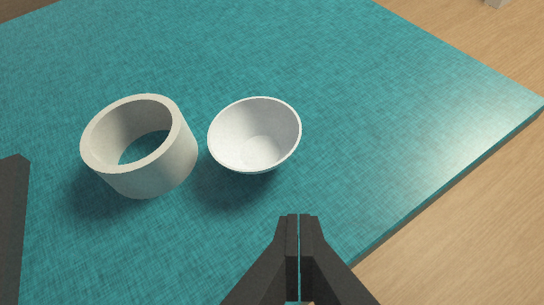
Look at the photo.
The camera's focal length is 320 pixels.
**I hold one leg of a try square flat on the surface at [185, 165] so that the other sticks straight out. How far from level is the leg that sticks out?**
~0°.

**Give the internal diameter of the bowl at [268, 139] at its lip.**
~8 cm.

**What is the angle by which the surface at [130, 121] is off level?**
~90°.

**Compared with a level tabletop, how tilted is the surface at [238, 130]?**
~53°.

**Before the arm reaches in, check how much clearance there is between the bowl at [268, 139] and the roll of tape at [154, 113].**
~2 cm.

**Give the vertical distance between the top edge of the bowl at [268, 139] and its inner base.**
~3 cm.

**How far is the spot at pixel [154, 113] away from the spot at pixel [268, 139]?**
~12 cm.

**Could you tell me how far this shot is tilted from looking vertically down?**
~35°.

